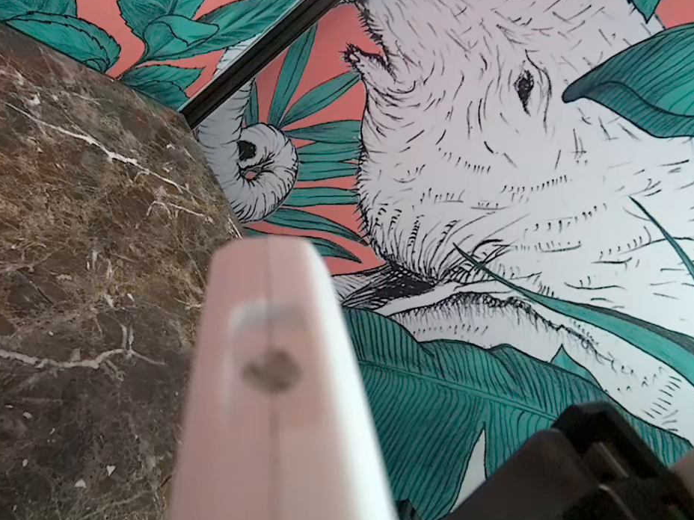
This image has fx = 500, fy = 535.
Which sits further from the lens, the point at [155, 492] or the point at [548, 213]?
point at [548, 213]
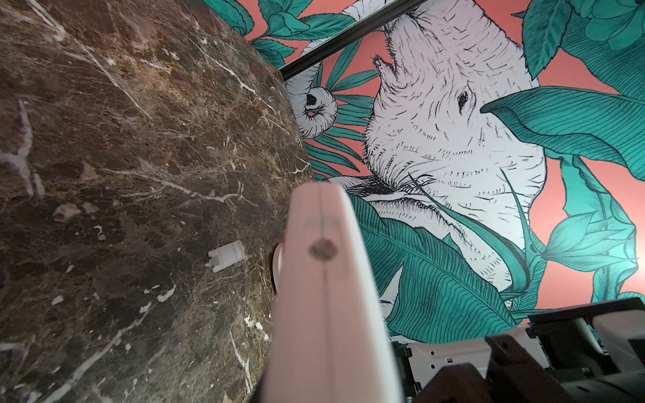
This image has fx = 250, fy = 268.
Which sits further from the lens, the point at [264, 148] or the point at [184, 145]?
point at [264, 148]
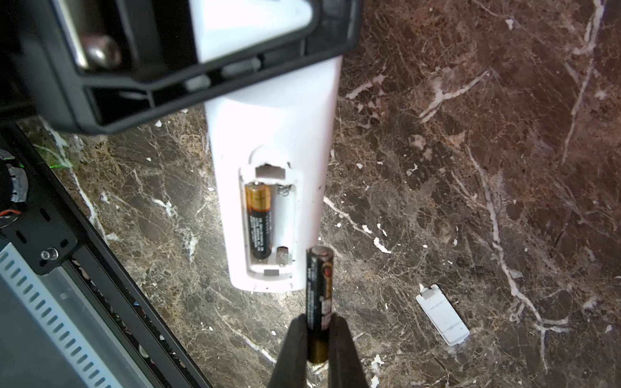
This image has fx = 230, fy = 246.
Which sits further from the lens, the point at [299, 375] or the point at [385, 314]?
point at [385, 314]
